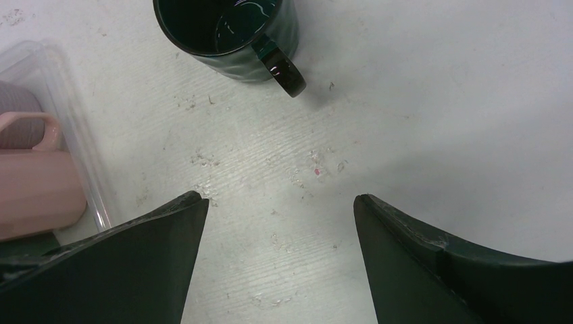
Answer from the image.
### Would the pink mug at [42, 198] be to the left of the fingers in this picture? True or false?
True.

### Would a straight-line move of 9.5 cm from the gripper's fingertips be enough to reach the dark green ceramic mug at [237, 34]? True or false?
False.

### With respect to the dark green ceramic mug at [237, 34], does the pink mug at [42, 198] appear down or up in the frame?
Down.

